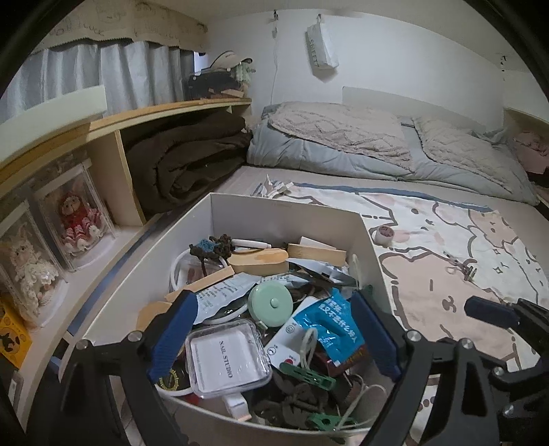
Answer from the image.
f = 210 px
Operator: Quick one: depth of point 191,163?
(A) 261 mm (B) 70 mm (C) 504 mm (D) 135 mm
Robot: C
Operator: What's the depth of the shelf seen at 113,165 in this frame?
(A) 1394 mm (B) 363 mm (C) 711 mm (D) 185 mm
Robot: B
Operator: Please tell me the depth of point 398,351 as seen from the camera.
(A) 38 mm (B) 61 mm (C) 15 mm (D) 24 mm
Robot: B
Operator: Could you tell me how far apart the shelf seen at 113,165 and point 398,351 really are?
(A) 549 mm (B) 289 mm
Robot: A
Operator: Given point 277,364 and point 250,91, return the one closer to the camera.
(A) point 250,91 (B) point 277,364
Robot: B
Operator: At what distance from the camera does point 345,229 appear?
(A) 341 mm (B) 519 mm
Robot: A
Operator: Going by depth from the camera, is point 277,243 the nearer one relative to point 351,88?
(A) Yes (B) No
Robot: A
